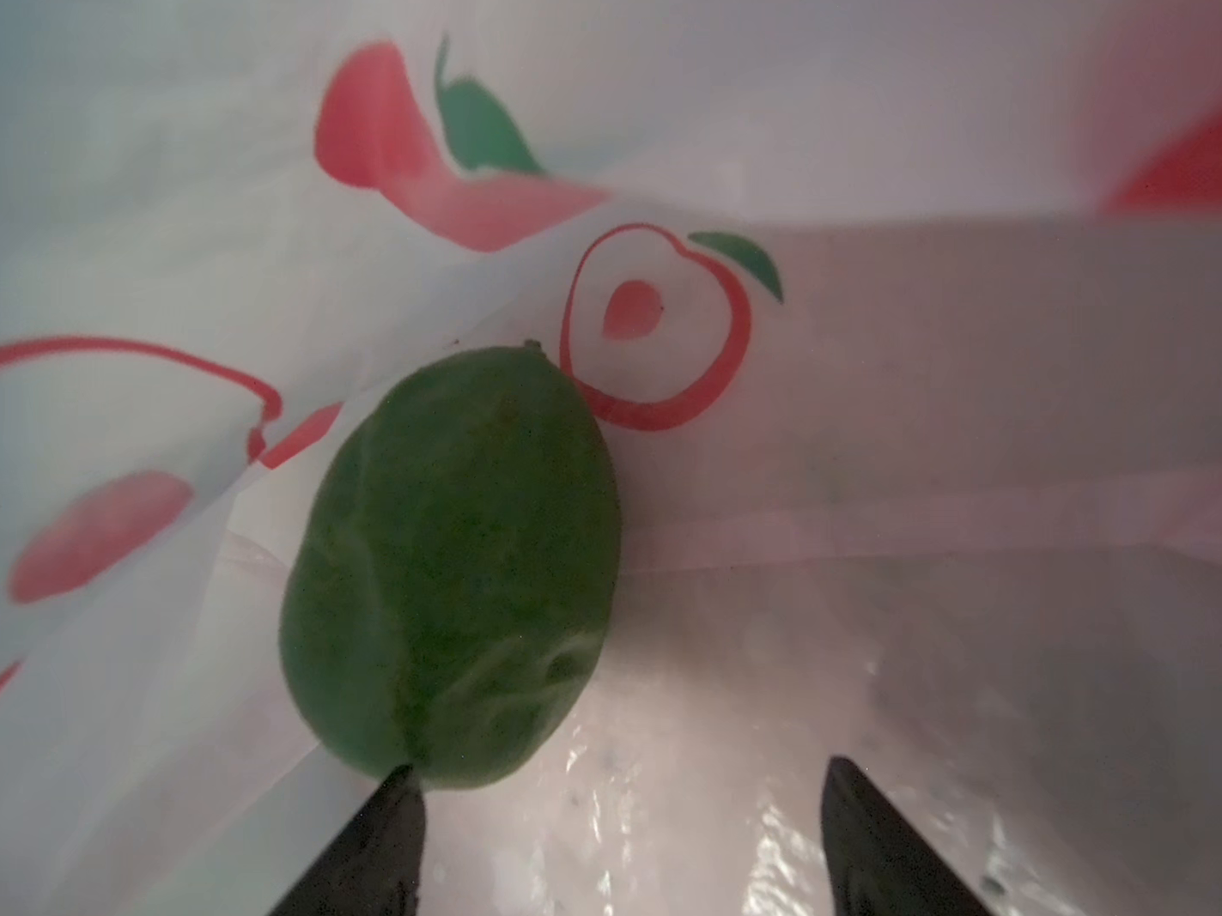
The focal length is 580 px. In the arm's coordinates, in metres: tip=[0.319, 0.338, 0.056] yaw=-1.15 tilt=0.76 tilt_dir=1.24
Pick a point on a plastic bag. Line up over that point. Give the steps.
Plastic bag: at (1026, 349)
Where the gripper would land: (712, 700)
Offset right in the picture ≈ 0.057 m
Offset up in the picture ≈ 0.068 m
Picture right, in the arm's axes = (cos(yaw), sin(yaw)) = (cos(-1.15), sin(-1.15)) = (0.408, -0.913)
Picture up, in the arm's axes = (-sin(yaw), cos(yaw)) = (0.913, 0.408)
Move = offset right * picture right + offset up * picture up = 0.057 * (0.408, -0.913) + 0.068 * (0.913, 0.408) = (0.085, -0.024) m
Goal = tip + move = (0.319, 0.338) + (0.085, -0.024) = (0.404, 0.314) m
Length of the move = sqrt(0.085^2 + (-0.024)^2) = 0.088 m
Lined up already (within 0.02 m)? 0.088 >= 0.02, so no
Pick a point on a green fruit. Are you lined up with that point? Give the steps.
Green fruit: at (453, 563)
Where the gripper would land: (712, 700)
Offset right in the picture ≈ -0.024 m
Offset up in the picture ≈ 0.033 m
Picture right, in the arm's axes = (cos(yaw), sin(yaw)) = (cos(-1.15), sin(-1.15)) = (0.408, -0.913)
Picture up, in the arm's axes = (-sin(yaw), cos(yaw)) = (0.913, 0.408)
Move = offset right * picture right + offset up * picture up = -0.024 * (0.408, -0.913) + 0.033 * (0.913, 0.408) = (0.020, 0.035) m
Goal = tip + move = (0.319, 0.338) + (0.020, 0.035) = (0.339, 0.373) m
Length of the move = sqrt(0.020^2 + 0.035^2) = 0.040 m
Lined up (within 0.02 m)? 0.040 >= 0.02, so no
